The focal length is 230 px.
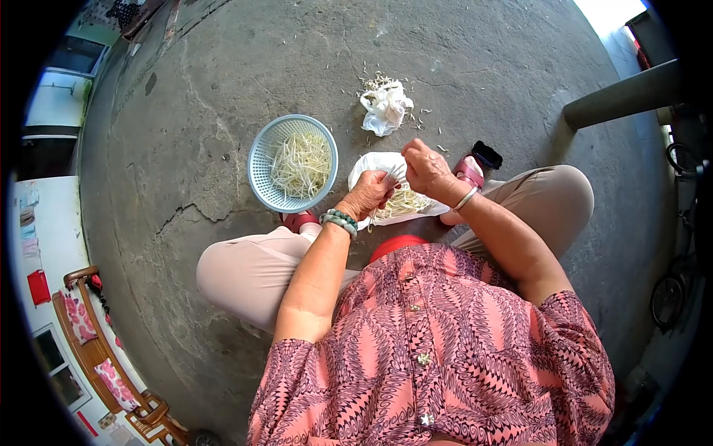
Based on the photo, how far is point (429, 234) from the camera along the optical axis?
2.307ft

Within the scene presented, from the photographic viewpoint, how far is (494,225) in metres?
0.32

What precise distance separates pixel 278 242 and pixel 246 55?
0.90 metres

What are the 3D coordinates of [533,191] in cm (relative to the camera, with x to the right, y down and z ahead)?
(29.5, -4.7, 31.5)

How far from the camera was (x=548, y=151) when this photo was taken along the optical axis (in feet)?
2.13

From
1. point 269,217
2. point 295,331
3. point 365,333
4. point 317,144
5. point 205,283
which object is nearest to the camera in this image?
point 365,333

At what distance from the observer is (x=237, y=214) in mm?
793

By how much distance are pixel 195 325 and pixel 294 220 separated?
3.215ft

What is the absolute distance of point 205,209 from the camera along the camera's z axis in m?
0.81

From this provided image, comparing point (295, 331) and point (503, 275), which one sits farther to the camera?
point (503, 275)

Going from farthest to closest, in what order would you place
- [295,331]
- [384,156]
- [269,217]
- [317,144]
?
[269,217]
[317,144]
[384,156]
[295,331]

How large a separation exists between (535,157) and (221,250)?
0.99 metres

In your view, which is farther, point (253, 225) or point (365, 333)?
point (253, 225)

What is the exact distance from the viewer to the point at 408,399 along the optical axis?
6.08 inches

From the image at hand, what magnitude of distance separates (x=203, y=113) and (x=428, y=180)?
1.03m

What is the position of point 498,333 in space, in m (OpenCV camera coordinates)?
(0.133, 0.114, 0.176)

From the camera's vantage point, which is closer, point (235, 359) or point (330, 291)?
point (330, 291)

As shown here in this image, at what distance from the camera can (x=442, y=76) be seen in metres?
0.65

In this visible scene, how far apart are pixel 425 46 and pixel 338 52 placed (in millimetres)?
323

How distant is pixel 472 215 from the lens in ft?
1.14

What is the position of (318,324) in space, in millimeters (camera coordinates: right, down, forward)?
(-66, 155, 303)

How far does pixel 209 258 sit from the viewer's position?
327mm

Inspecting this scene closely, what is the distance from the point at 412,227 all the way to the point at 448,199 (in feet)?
1.09
